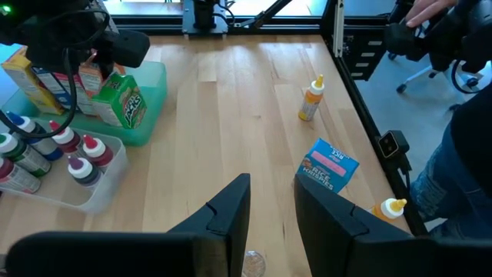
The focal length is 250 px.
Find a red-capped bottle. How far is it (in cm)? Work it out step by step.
Position in the image: (98, 151)
Edges: (83, 139), (109, 162)
Span in pixels = √((109 − 83)² + (162 − 139)²) = 35 px
Real span ≈ 5.5 cm
Depth = focal length × real span ÷ span in pixels = 250 × 5.5 ÷ 35 = 39.3 cm
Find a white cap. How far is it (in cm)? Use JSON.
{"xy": [9, 145], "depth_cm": 37.9}
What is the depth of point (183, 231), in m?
0.059
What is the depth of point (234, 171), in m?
0.484
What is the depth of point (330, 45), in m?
0.727
